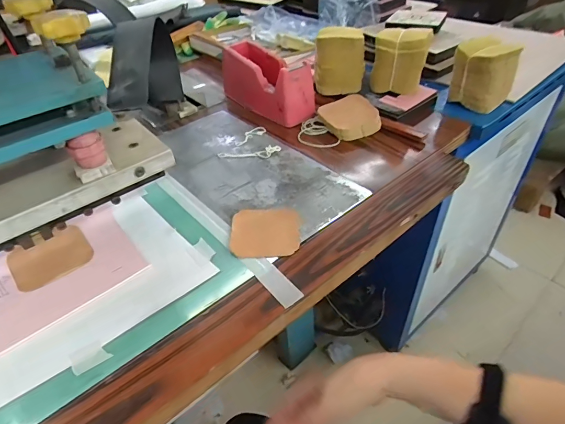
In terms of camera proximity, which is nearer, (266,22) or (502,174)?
(266,22)

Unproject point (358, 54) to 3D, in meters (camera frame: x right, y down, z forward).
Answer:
(0.125, -0.260, 0.623)

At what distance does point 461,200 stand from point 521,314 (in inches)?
19.49

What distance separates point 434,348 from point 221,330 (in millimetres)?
1257

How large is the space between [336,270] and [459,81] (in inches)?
16.98

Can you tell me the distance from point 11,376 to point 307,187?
366 mm

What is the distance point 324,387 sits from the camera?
39.1 centimetres

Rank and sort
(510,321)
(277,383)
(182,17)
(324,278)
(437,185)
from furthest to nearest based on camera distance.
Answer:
1. (510,321)
2. (277,383)
3. (182,17)
4. (437,185)
5. (324,278)

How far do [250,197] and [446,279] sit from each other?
110.4cm

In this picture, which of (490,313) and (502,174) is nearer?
(502,174)

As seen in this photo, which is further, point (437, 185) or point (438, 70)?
point (438, 70)

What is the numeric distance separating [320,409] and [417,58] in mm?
518

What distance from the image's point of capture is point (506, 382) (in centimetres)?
37.1

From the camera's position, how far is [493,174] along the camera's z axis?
101.6 centimetres

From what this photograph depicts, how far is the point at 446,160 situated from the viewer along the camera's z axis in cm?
54.6

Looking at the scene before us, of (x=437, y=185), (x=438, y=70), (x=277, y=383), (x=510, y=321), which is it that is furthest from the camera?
(x=510, y=321)

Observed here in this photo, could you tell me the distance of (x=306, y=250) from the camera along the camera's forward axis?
420mm

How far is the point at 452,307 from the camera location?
4.519 ft

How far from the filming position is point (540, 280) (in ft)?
4.351

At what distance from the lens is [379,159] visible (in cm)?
54.8

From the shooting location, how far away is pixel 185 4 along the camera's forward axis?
1049 millimetres

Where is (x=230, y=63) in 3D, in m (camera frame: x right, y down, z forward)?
(-0.096, -0.273, 0.692)

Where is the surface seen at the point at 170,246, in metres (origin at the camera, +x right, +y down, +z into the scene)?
(-0.129, 0.040, 0.434)
